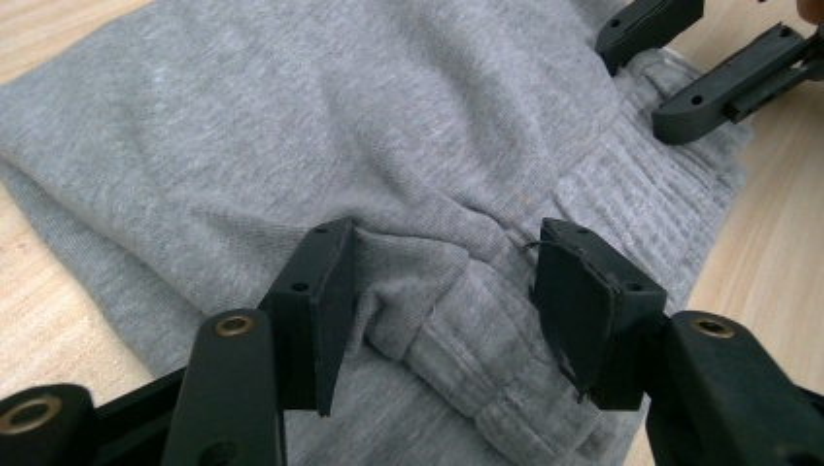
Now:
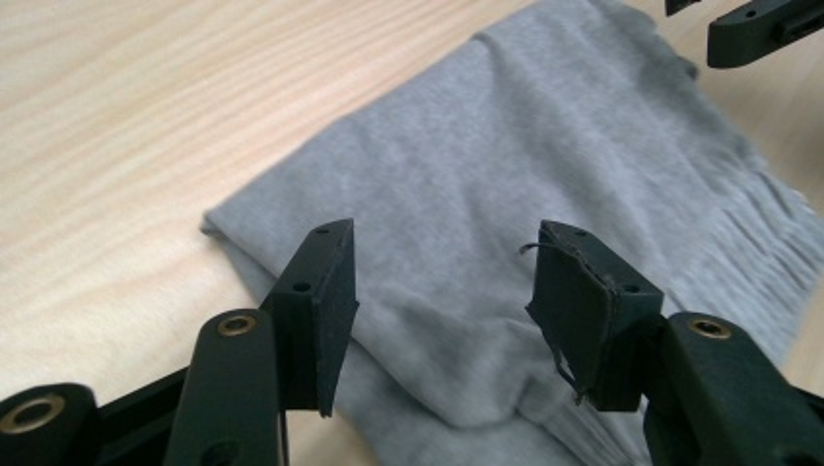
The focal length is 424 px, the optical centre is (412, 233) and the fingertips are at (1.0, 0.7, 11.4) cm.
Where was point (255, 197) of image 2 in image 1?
[22, 89]
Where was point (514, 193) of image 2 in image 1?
[380, 80]
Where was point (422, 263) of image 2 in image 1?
[258, 168]
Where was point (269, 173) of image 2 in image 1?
[47, 62]
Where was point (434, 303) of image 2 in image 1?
[270, 217]
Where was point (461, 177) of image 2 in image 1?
[320, 68]
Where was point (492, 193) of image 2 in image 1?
[354, 81]
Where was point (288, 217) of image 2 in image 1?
[60, 110]
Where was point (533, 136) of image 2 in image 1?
[408, 12]
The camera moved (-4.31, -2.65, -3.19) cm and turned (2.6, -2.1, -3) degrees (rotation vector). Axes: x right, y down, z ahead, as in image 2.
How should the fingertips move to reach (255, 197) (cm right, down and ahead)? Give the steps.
In image 1: (22, 89)
Lens distortion: small
With the camera's turn undone = (22, 89) rotated by (-2.6, 2.1, 3) degrees = (62, 96)
Disparity in x = 62 - 255 = -193 px
Pixels from centre = 62 - 412 = -350 px
Depth = (focal length × move right - pixels from centre × move ahead) / disparity = (424 × (-4.31) - (-350) × (-3.19)) / (-193) = (-1827.44 - 1116.5) / (-193) = -2943.94 / (-193) = 15.3 cm
Right of the camera = (x - centre x) × depth / focal length = (255 - 412) × 15.3 / 424 = -5.7 cm
Down from the camera = (y - centre y) × depth / focal length = (197 - 233) × 15.3 / 424 = -1.3 cm
From the fingertips = (right, down, depth) - fingertips = (-5.7, -1.3, 15.3) - (1.0, 0.7, 11.4) = (-6.7, -2.0, 3.9) cm
Between the fingers? no
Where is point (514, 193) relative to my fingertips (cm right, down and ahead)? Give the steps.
In image 1: (380, 80)
Lens distortion: small
With the camera's turn undone = (380, 80) rotated by (-2.6, 2.1, 3) degrees = (403, 101)
Disparity in x = 403 - 514 = -111 px
Pixels from centre = 403 - 412 = -9 px
Depth = (focal length × move right - pixels from centre × move ahead) / disparity = (424 × (-4.31) - (-9) × (-3.19)) / (-111) = (-1827.44 - 28.71) / (-111) = -1856.15 / (-111) = 16.7 cm
Right of the camera = (x - centre x) × depth / focal length = (514 - 412) × 16.7 / 424 = 4.0 cm
Down from the camera = (y - centre y) × depth / focal length = (193 - 233) × 16.7 / 424 = -1.6 cm
From the fingertips = (right, down, depth) - fingertips = (4.0, -1.6, 16.7) - (1.0, 0.7, 11.4) = (3.0, -2.3, 5.3) cm
Between the fingers? no
